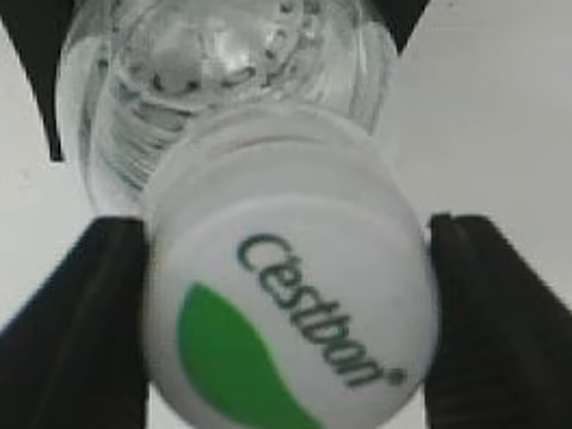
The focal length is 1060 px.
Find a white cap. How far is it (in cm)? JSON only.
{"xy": [289, 304], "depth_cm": 10.1}
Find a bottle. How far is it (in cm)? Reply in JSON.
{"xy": [226, 59], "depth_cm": 15.7}
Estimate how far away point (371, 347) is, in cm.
10.2
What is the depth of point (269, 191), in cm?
10.0
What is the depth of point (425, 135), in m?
0.29
